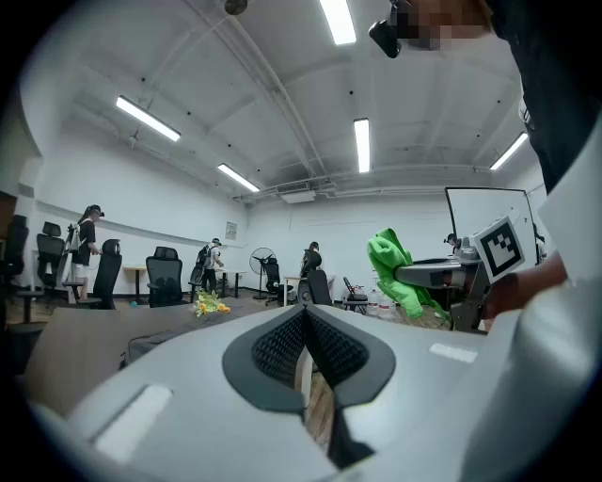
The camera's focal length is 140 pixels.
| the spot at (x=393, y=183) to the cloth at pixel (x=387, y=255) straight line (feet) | 13 |
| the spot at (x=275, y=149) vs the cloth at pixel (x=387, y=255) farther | spot at (x=275, y=149) |
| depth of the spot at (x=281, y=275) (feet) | 13 |
